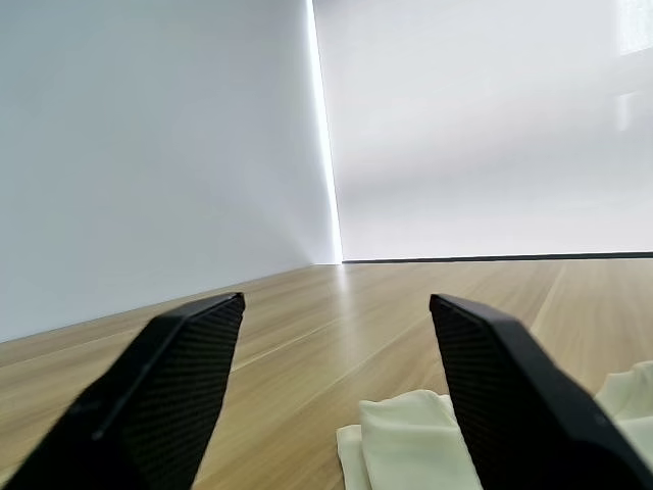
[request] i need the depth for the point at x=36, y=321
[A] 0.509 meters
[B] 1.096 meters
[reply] A
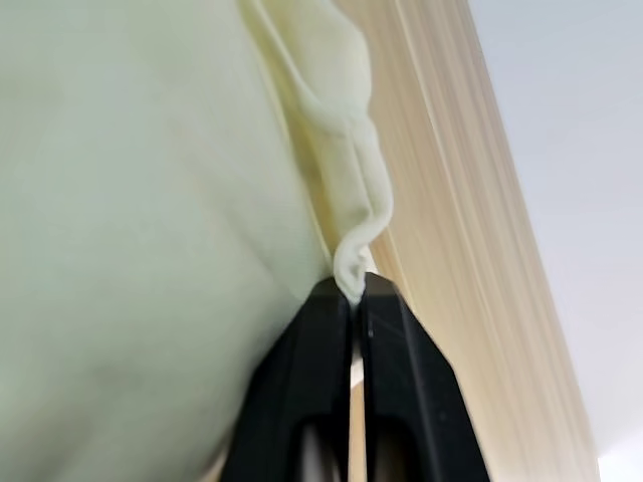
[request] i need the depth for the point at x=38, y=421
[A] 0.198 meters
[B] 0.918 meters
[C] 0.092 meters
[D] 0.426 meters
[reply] C
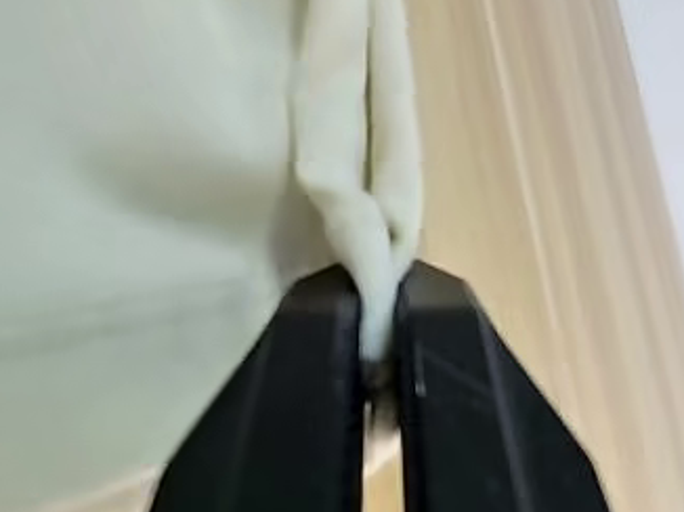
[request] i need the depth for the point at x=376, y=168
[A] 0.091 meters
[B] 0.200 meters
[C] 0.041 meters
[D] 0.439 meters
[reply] A
